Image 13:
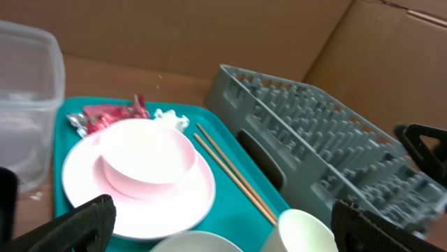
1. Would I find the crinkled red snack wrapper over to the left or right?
Left
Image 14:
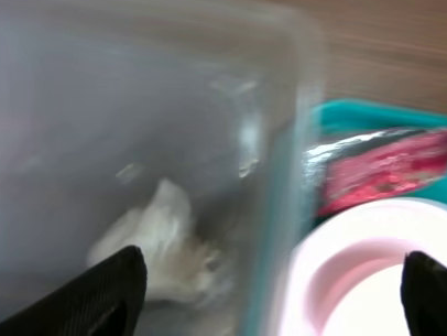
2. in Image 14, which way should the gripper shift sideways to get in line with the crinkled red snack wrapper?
Right
